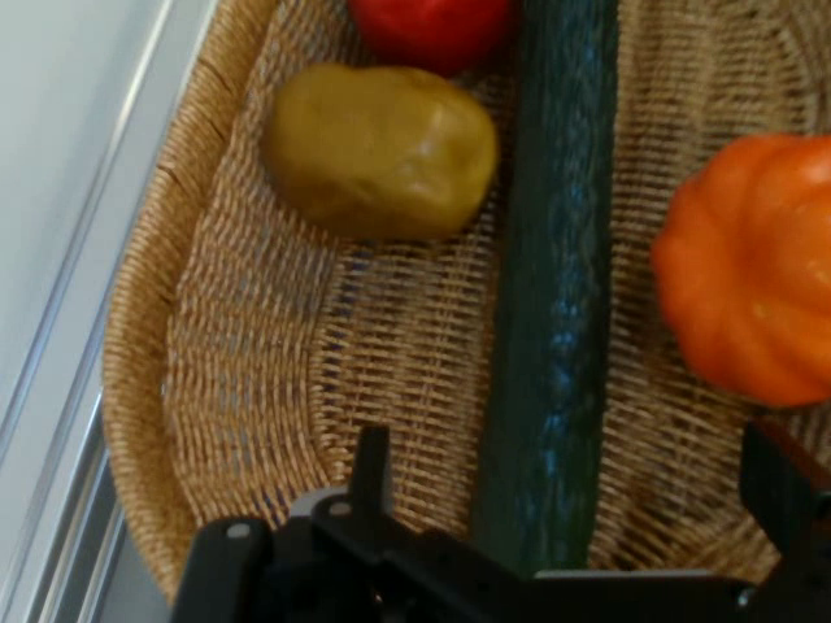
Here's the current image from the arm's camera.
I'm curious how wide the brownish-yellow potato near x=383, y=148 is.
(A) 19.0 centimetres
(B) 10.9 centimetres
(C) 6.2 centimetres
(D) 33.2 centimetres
C
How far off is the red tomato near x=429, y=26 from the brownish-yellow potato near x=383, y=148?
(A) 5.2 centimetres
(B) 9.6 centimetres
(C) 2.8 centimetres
A
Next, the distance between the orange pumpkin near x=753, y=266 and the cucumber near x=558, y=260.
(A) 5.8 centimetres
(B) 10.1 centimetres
A
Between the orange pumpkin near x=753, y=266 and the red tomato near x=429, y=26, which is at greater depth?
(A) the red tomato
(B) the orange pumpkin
A
